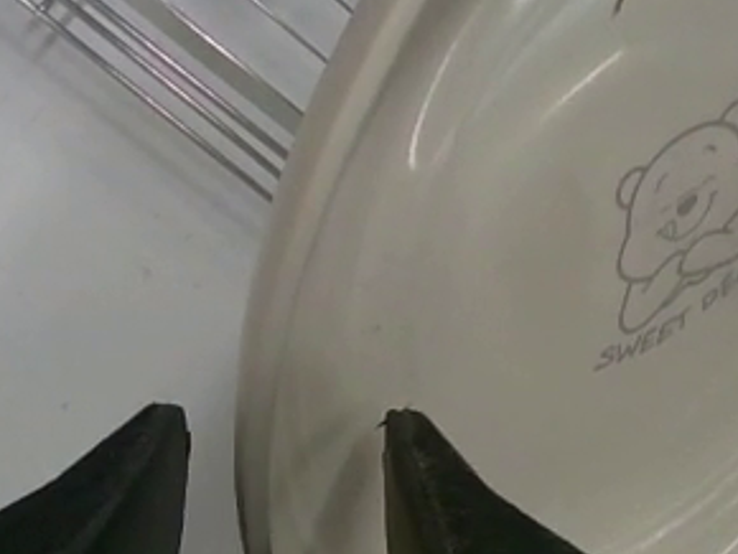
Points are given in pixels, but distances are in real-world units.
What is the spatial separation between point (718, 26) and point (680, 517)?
110 mm

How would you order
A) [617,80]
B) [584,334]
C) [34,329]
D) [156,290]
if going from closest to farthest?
[617,80] → [584,334] → [34,329] → [156,290]

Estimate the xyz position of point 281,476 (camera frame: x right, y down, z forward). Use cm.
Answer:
(-1.2, 2.7, 13.2)

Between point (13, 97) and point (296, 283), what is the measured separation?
316mm

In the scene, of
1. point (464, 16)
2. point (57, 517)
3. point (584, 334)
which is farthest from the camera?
point (584, 334)

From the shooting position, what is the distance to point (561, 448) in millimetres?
190

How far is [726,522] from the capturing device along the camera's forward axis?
226 millimetres

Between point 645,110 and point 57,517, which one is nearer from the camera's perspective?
point 57,517

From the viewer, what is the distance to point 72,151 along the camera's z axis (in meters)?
0.403

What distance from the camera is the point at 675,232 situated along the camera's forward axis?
179 millimetres

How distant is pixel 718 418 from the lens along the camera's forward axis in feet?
0.708

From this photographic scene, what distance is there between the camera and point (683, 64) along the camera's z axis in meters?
0.162

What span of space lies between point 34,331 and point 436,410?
259 millimetres

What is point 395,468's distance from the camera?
11.9 cm

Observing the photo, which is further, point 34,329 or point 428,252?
point 34,329

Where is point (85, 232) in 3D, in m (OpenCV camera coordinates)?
(-0.115, -0.018, 0.400)

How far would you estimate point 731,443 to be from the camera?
8.75 inches

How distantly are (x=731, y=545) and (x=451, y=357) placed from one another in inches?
4.20

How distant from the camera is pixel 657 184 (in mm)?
171

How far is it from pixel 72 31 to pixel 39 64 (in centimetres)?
2.2

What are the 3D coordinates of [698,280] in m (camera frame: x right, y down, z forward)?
(0.061, 0.001, 0.189)

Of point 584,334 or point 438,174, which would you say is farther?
point 584,334

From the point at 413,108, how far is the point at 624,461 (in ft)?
0.339
